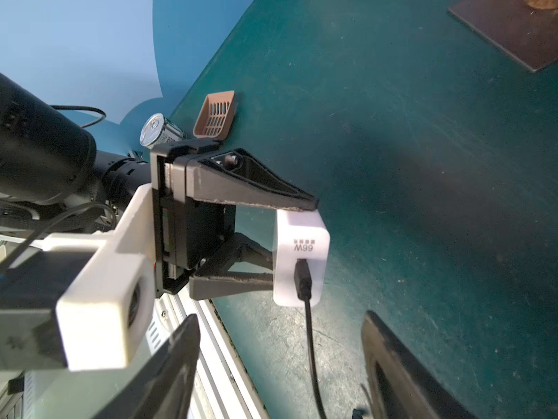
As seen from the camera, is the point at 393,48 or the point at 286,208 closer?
the point at 286,208

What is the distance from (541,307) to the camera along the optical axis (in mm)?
209

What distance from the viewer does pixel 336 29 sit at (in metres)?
0.412

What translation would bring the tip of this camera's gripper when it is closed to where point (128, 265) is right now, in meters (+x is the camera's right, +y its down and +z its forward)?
(-0.063, -0.023, 0.001)

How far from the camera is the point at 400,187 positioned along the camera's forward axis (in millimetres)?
289

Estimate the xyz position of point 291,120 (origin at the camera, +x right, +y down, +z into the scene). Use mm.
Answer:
(21, -145, 403)

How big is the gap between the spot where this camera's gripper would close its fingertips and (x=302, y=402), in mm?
240

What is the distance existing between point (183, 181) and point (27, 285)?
0.263 feet

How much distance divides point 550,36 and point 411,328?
33.5cm

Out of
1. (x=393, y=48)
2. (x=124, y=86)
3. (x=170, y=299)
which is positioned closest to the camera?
(x=393, y=48)

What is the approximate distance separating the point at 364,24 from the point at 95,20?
0.537m

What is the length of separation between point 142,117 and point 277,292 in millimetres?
667

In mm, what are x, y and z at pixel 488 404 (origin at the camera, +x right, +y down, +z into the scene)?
(176, 153, 210)

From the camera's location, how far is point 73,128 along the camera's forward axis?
15.6cm

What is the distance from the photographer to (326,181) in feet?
1.112

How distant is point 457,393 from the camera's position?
220 millimetres

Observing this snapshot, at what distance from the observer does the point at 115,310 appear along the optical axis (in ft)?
0.267

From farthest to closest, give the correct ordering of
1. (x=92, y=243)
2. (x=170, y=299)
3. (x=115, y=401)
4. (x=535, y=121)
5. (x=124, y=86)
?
(x=124, y=86) > (x=170, y=299) > (x=535, y=121) > (x=92, y=243) > (x=115, y=401)

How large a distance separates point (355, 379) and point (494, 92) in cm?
33.7

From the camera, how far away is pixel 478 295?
230mm

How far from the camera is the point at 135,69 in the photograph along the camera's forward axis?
54.5 cm

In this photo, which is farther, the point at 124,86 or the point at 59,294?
the point at 124,86

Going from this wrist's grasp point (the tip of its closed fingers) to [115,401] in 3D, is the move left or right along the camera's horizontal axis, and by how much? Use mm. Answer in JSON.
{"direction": "left", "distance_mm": 45}

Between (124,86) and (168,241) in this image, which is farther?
(124,86)

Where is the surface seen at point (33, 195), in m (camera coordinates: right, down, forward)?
(-0.162, -0.009, 0.151)

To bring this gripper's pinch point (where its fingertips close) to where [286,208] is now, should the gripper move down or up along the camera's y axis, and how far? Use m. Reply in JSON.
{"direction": "up", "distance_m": 0.047}

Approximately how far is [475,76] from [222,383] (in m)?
0.488
